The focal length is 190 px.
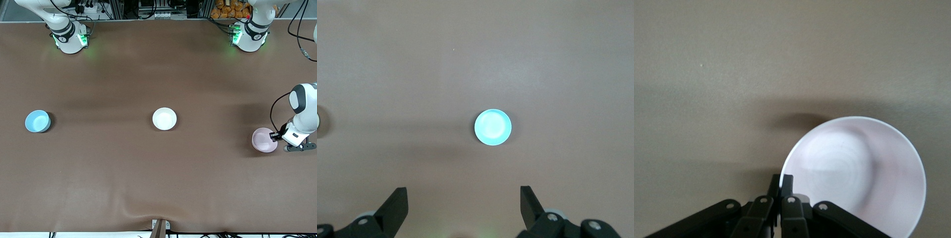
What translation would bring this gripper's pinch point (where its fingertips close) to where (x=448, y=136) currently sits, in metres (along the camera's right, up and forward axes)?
(-0.086, 0.001, 0.509)

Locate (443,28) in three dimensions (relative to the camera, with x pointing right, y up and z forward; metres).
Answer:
(-0.108, 0.299, 0.622)

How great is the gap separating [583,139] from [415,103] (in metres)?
0.60

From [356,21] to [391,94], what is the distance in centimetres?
25.9

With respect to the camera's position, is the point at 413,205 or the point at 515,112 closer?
the point at 515,112

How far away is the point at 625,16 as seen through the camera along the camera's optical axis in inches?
23.94

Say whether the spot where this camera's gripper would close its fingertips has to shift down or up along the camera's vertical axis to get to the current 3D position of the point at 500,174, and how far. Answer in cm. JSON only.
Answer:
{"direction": "down", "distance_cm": 13.6}

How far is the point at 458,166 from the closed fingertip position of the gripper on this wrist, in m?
0.54

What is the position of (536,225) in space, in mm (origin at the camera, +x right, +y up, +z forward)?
(31, -56, 100)

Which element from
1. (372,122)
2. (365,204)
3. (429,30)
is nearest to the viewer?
(429,30)

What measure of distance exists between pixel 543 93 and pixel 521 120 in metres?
0.12

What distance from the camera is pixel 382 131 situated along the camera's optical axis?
0.68m

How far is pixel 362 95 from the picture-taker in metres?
0.66

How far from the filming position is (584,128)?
66.1 cm

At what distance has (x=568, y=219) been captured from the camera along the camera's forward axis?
2.324 ft

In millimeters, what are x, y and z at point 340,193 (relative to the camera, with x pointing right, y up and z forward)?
(-507, -274, 709)

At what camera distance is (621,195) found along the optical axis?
694 millimetres

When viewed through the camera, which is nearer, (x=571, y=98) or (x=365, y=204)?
(x=571, y=98)

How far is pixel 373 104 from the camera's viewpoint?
26.03 inches

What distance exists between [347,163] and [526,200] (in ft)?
2.51

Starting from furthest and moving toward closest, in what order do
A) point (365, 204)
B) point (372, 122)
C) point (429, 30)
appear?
point (365, 204) → point (372, 122) → point (429, 30)

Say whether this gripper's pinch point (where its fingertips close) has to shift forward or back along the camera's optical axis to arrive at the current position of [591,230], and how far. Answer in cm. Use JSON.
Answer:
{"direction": "back", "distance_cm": 7.2}

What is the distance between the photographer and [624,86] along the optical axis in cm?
63.8

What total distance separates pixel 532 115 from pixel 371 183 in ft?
2.08

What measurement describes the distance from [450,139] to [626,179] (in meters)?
0.65

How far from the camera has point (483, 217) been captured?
714 mm
